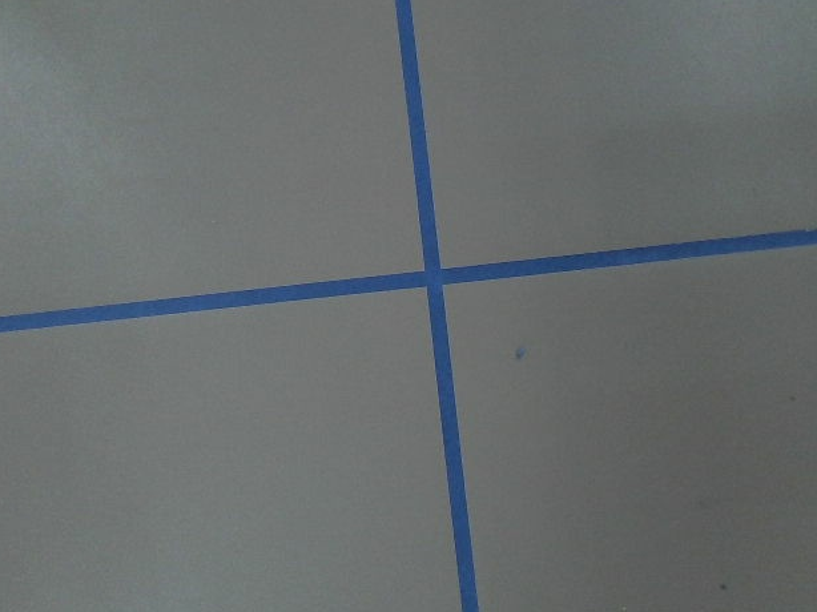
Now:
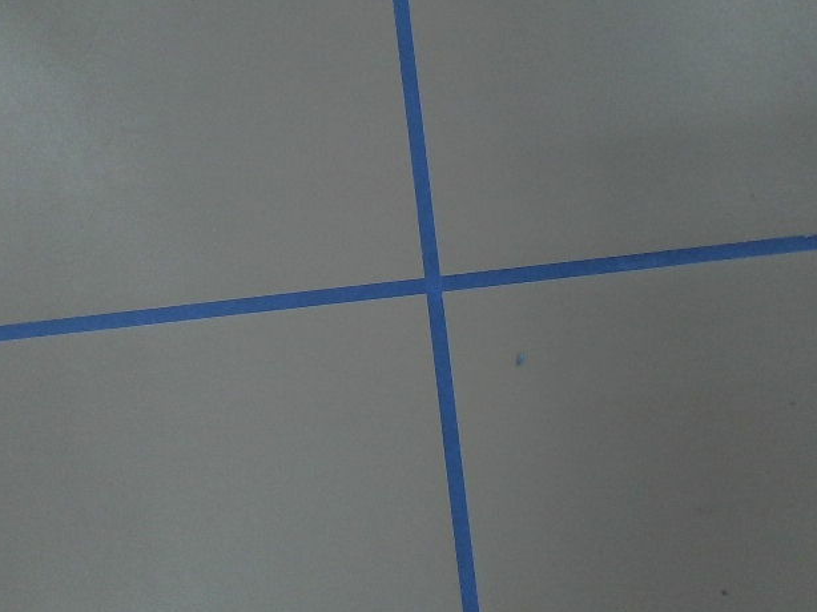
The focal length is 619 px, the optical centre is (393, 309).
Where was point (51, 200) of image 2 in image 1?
[49, 191]
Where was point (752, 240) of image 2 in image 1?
[753, 234]
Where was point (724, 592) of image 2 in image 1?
[724, 587]
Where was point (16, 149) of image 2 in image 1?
[14, 140]
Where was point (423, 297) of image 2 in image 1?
[424, 290]
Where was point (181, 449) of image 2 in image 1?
[180, 441]
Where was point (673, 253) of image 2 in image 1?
[675, 247]
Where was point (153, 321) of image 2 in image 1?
[152, 313]
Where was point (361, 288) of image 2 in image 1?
[361, 280]
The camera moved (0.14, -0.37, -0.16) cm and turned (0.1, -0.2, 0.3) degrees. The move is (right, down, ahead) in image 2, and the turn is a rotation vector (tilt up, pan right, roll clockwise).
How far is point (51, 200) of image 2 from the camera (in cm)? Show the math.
Match in image 1: (49, 191)
Lens distortion: small
Corrected for the turn = (49, 191) rotated by (-0.1, 0.2, -0.3) degrees = (51, 194)
Disparity in y = 194 - 200 = -6 px, too small to triangulate
Estimated depth: about 40.8 cm
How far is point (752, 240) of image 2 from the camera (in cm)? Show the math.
Match in image 1: (753, 234)
Lens distortion: small
Corrected for the turn = (753, 234) rotated by (-0.1, 0.2, -0.3) degrees = (755, 233)
Disparity in y = 233 - 240 = -7 px, too small to triangulate
Estimated depth: about 38.7 cm
